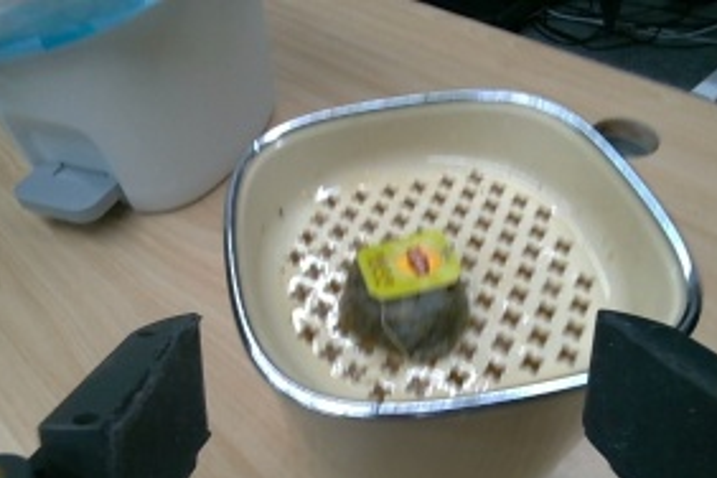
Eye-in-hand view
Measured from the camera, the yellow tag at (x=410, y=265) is 187 mm away.
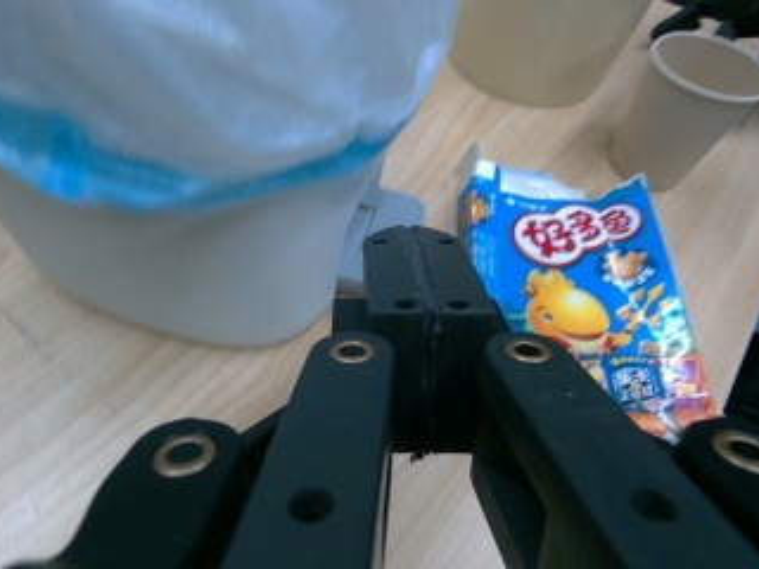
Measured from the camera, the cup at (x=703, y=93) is 299 mm away.
